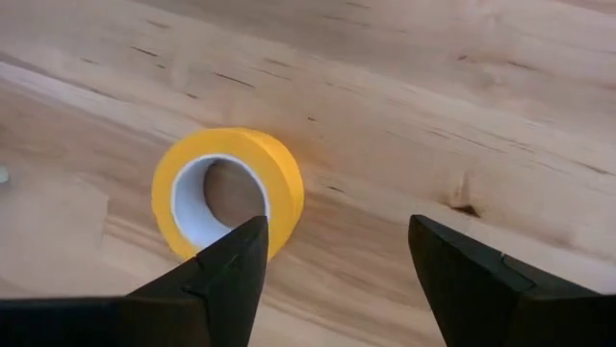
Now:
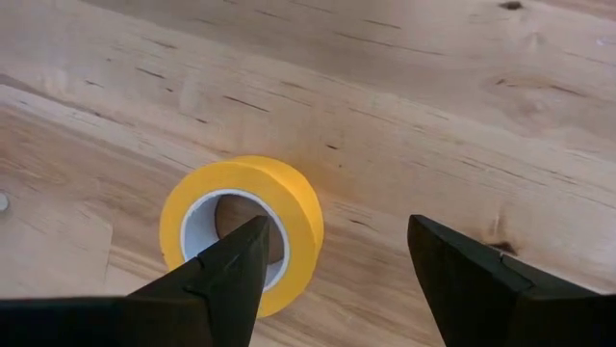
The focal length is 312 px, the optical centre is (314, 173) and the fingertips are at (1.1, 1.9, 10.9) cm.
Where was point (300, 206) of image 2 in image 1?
[283, 174]
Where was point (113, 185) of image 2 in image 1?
[108, 157]
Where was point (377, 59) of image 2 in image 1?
[354, 38]
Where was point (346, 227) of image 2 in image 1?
[323, 193]
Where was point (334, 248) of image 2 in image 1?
[312, 212]
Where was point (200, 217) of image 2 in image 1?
[190, 183]
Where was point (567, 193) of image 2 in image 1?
[524, 159]
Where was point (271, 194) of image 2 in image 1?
[255, 159]
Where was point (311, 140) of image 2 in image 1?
[293, 113]
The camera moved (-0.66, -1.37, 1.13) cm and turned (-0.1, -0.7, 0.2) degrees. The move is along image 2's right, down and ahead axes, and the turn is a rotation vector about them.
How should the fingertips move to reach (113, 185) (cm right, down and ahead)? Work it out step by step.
Same point in image 1: (108, 157)
Lens distortion: small
Corrected for the turn = (108, 157) rotated by (0.1, 0.7, -0.2) degrees = (113, 157)
Parallax in y = 157 − 185 = -28 px
Pixels from centre = 157 − 173 = -16 px
Depth = (focal length × move down − pixels from centre × move ahead) ÷ parallax = (312 × (-1.37) − (-16) × 1.13) ÷ (-28) = (-427.44 − (-18.08)) ÷ (-28) = -409.36 ÷ (-28) = 14.6 cm
Right of the camera ≈ -9.6 cm
Down from the camera ≈ 0.6 cm
Offset = (right, down, depth) − fingertips = (-9.6, 0.6, 14.6) − (1.1, 1.9, 10.9) = (-10.7, -1.3, 3.7) cm
Would closing now pinch that exact spot? no
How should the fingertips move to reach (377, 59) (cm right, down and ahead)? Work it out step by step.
Same point in image 1: (354, 38)
Lens distortion: small
Corrected for the turn = (354, 38) rotated by (0.1, 0.7, -0.2) degrees = (357, 37)
Parallax in y = 37 − 59 = -22 px
Pixels from centre = 37 − 173 = -136 px
Depth = (focal length × move down − pixels from centre × move ahead) ÷ parallax = (312 × (-1.37) − (-136) × 1.13) ÷ (-22) = (-427.44 − (-153.68)) ÷ (-22) = -273.76 ÷ (-22) = 12.4 cm
Right of the camera = (x − centre x) × depth ÷ focal length = (377 − 314) × 12.4 ÷ 312 = 2.5 cm
Down from the camera = (y − centre y) × depth ÷ focal length = (59 − 173) × 12.4 ÷ 312 = -4.5 cm
Offset = (right, down, depth) − fingertips = (2.5, -4.5, 12.4) − (1.1, 1.9, 10.9) = (1.4, -6.4, 1.5) cm
Would closing now pinch that exact spot? no
